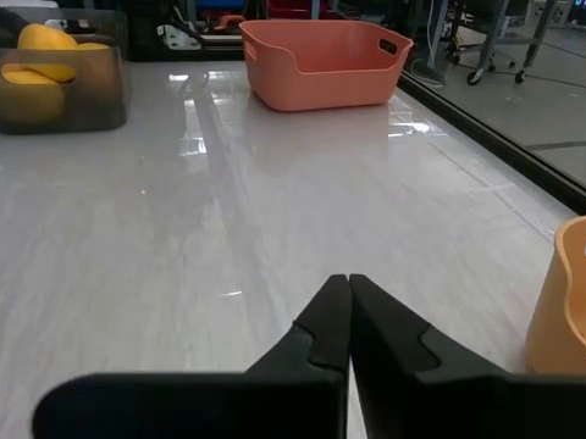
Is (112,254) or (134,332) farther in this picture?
(112,254)

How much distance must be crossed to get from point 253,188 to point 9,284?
7.29 inches

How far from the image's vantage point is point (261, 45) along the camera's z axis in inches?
17.34

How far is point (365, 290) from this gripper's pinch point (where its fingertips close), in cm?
1.5

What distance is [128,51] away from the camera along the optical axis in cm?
60.2

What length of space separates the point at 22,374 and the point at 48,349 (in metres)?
0.02

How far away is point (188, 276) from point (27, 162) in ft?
0.70

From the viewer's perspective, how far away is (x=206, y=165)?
378 millimetres

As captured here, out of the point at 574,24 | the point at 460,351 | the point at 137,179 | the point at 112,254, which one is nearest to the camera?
the point at 460,351

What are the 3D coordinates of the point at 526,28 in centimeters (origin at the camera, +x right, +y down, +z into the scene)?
(185.3, -151.4, 304.8)

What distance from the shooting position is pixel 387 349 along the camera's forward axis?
0.07m

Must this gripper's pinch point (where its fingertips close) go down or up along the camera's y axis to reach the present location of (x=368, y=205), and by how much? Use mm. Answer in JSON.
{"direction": "up", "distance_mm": 32}

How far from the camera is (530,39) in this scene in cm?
299.2

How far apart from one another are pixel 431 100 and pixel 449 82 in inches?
109.81

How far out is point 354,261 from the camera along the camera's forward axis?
282 mm

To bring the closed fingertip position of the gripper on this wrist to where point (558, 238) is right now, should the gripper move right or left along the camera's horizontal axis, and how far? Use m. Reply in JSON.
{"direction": "right", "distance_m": 0.111}

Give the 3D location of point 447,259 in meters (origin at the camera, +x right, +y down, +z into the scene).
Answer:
(0.115, 0.030, 0.290)

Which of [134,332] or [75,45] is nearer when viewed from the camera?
[134,332]

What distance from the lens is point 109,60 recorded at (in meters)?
0.38

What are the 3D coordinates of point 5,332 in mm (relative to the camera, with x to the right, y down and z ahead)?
(-155, 61, 221)

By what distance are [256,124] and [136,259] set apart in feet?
0.79

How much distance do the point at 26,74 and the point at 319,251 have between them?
12.41 inches

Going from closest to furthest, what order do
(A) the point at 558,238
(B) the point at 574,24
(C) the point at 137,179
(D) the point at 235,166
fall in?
(A) the point at 558,238 < (C) the point at 137,179 < (D) the point at 235,166 < (B) the point at 574,24

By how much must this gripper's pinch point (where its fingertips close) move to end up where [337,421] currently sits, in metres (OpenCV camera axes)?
(-0.012, -0.001, -0.072)

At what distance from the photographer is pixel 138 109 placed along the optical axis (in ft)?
1.57

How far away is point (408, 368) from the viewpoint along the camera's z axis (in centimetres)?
5.9
